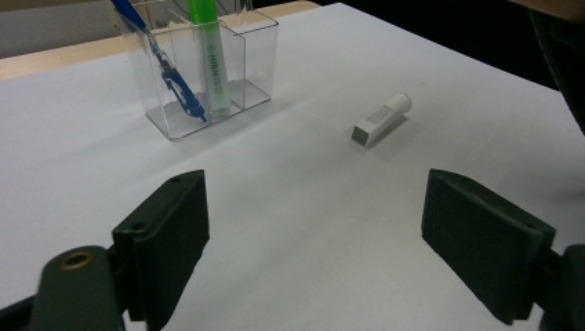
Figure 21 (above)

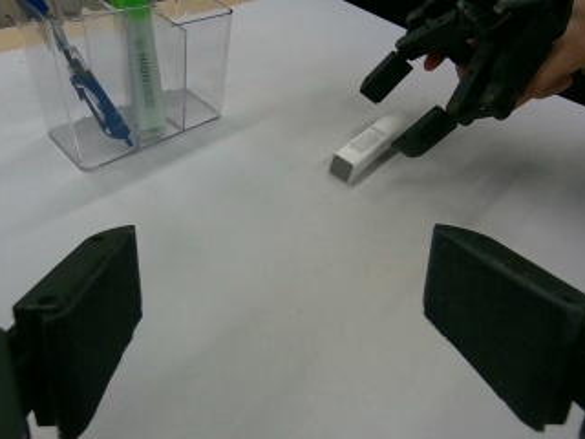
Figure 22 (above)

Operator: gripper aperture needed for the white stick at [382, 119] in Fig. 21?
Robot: 0.024 meters
